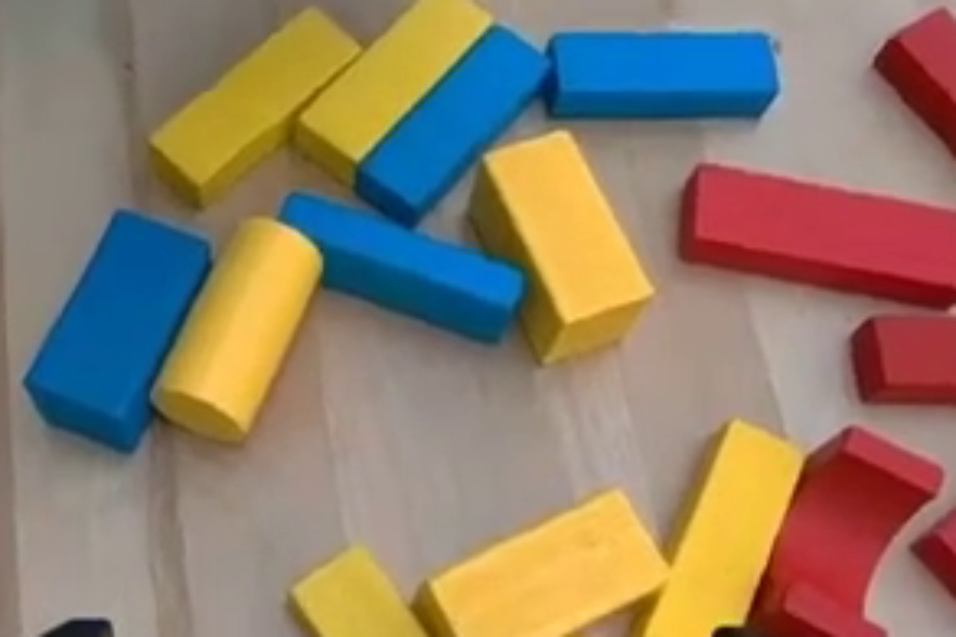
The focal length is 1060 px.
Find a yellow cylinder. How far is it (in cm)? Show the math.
Position in the image: (236, 338)
Endpoints: (190, 430), (290, 229)
Size in the image = sqrt((290 - 190)**2 + (430 - 229)**2) = 225 px
Actual size ~ 6.6 cm
Depth = focal length * actual size / size in the image = 1060 * 6.6 / 225 = 31.1 cm
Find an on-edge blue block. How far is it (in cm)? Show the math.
Position in the image: (432, 279)
Endpoints: (300, 233), (512, 309)
Size in the image = sqrt((512 - 300)**2 + (309 - 233)**2) = 225 px
Actual size ~ 6.7 cm
Depth = focal length * actual size / size in the image = 1060 * 6.7 / 225 = 31.6 cm
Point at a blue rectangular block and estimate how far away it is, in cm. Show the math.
Position in the image: (680, 73)
Endpoints: (553, 73), (778, 73)
Size in the image = 778 - 553 = 225 px
Actual size ~ 7.7 cm
Depth = focal length * actual size / size in the image = 1060 * 7.7 / 225 = 36.3 cm
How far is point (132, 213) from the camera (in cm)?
31.1
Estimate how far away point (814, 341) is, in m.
0.338
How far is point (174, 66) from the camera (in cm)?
36.1
